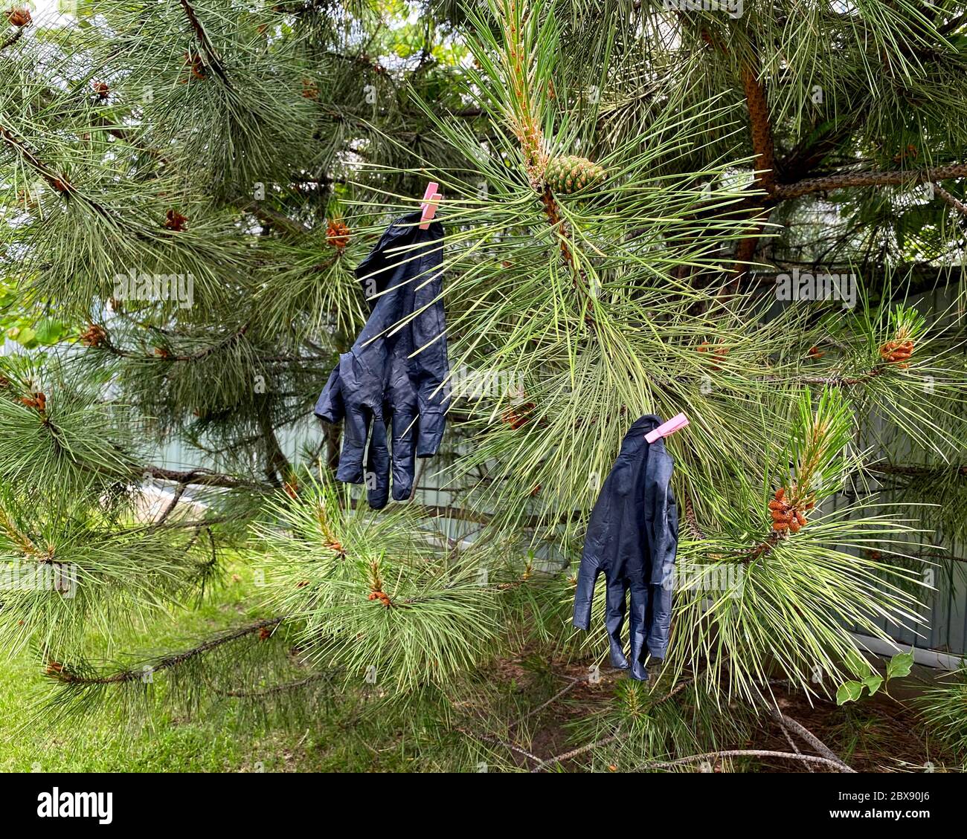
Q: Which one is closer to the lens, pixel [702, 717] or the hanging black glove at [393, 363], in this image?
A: The hanging black glove at [393, 363]
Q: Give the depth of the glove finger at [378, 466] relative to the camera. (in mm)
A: About 708 millimeters
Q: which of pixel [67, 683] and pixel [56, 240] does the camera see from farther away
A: Pixel [67, 683]
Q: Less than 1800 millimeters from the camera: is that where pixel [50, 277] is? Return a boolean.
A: True
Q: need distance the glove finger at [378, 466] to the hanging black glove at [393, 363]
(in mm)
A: About 84 millimeters
